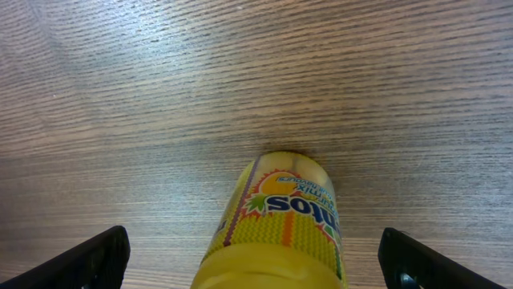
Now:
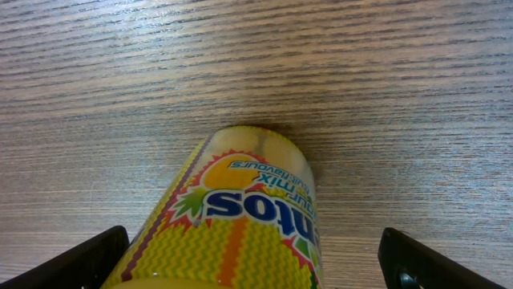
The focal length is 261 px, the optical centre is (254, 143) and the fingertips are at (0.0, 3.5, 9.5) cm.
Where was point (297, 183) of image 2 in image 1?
[323, 191]
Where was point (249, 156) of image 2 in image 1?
[289, 173]
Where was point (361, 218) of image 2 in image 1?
[373, 222]
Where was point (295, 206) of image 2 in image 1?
[322, 206]
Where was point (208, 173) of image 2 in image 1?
[263, 185]
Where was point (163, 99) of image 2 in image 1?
[220, 133]
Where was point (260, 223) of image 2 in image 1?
[301, 214]
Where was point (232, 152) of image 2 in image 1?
[276, 170]
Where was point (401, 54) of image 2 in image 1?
[393, 99]
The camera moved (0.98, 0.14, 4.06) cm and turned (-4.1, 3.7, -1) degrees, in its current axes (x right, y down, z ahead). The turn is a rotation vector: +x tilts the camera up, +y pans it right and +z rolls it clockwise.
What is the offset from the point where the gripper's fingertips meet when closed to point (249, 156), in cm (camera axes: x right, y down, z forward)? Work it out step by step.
Match in image 1: (289, 173)
Lens distortion: small
With the camera's turn undone = (289, 173) rotated by (4.1, -3.7, 1) degrees = (271, 155)
Shift in x = 271 - 249 = 22 px
Pixels from centre = 271 - 254 = 17 px
Depth = (focal length * move right - pixels from centre * move ahead) / shift = (261 * 0.98 - 17 * 4.06) / 22 = (255.78 - 69.02) / 22 = 186.76 / 22 = 8.5 cm
Right of the camera = (x - centre x) * depth / focal length = (249 - 254) * 8.5 / 261 = -0.2 cm
Down from the camera = (y - centre y) * depth / focal length = (156 - 143) * 8.5 / 261 = 0.4 cm
Offset = (right, down, depth) - fingertips = (-0.2, 0.4, 8.5) - (0.0, 3.5, 9.5) = (-0.2, -3.1, -1.0) cm
Would the fingertips close on that exact spot? no
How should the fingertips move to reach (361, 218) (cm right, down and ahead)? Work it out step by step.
Match in image 1: (373, 222)
Lens distortion: small
With the camera's turn undone = (373, 222) rotated by (4.1, -3.7, 1) degrees = (350, 202)
Shift in y = 202 - 218 = -16 px
Pixels from centre = 202 - 143 = 59 px
Depth = (focal length * move down - pixels from centre * move ahead) / shift = (261 * 0.14 - 59 * 4.06) / (-16) = (36.54 - 239.54) / (-16) = -203 / (-16) = 12.7 cm
Right of the camera = (x - centre x) * depth / focal length = (361 - 254) * 12.7 / 261 = 5.2 cm
Down from the camera = (y - centre y) * depth / focal length = (218 - 143) * 12.7 / 261 = 3.6 cm
Offset = (right, down, depth) - fingertips = (5.2, 3.6, 12.7) - (0.0, 3.5, 9.5) = (5.2, 0.1, 3.2) cm
Would the fingertips close on that exact spot? no
